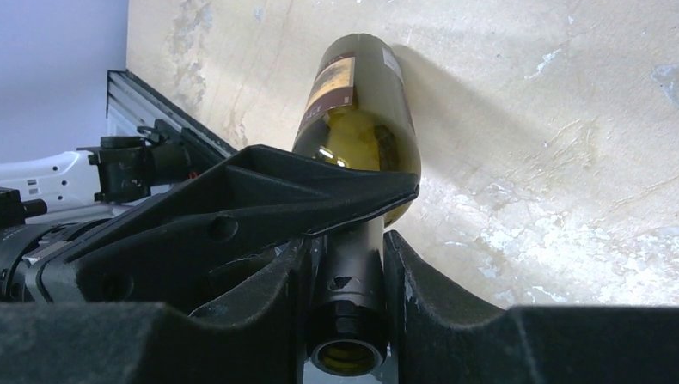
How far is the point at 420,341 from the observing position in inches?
2.64

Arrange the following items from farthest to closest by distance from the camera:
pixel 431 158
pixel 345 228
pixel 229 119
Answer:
pixel 229 119
pixel 431 158
pixel 345 228

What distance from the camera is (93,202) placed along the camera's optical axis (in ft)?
1.53

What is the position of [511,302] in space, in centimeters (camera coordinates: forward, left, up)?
(32.1, -15.3, -9.8)

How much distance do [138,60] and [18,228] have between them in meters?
0.59

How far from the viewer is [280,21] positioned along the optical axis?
1.441ft

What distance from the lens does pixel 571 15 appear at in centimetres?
26.0

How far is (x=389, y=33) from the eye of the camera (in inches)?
13.91

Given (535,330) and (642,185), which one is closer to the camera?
(535,330)

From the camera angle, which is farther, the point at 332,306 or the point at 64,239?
the point at 64,239

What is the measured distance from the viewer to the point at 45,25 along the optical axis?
0.62m

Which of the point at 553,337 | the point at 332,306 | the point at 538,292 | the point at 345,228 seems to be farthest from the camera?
the point at 538,292

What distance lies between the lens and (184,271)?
5.18 inches

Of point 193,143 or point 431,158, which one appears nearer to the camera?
point 431,158

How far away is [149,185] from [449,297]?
0.53m

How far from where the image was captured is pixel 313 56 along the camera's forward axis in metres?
0.42

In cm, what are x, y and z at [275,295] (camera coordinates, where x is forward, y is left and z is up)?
(8.1, 1.4, -2.3)

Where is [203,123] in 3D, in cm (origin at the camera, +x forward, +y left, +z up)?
(57.7, 20.7, 10.5)

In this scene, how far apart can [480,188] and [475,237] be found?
0.148ft

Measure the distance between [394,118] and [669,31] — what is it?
191 millimetres

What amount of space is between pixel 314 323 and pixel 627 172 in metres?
0.26

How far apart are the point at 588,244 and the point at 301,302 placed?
10.50 inches

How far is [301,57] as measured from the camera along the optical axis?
430 mm
